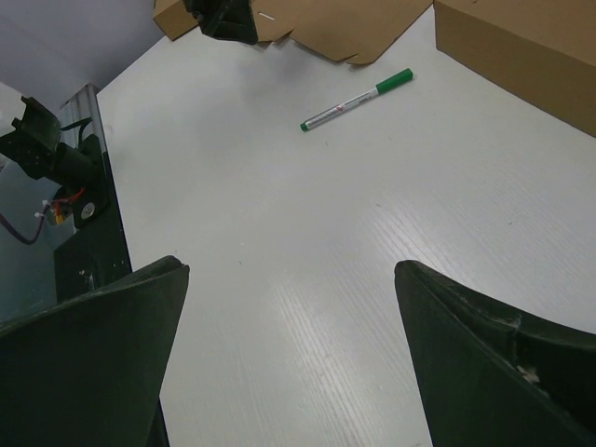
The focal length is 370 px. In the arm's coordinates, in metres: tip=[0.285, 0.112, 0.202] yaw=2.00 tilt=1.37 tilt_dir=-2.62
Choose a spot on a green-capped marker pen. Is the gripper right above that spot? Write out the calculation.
Green-capped marker pen: at (406, 74)
Spot straight below the gripper: (390, 341)
Offset right in the image ≈ 0.055 m
Offset up in the image ≈ 0.284 m
Image right, in the arm's axes = (cos(yaw), sin(yaw)) = (cos(2.00), sin(2.00)) = (-0.416, 0.909)
Image up, in the arm's axes = (-sin(yaw), cos(yaw)) = (-0.909, -0.416)
Move = offset right × image right + offset up × image up = 0.055 × (-0.416, 0.909) + 0.284 × (-0.909, -0.416) = (-0.281, -0.068) m
Target = tip + move = (0.285, 0.112) + (-0.281, -0.068) = (0.004, 0.044) m
Length of the move = √((-0.281)² + (-0.068)²) = 0.289 m
Lined up (within 0.02 m)? 0.289 ≥ 0.02, so no
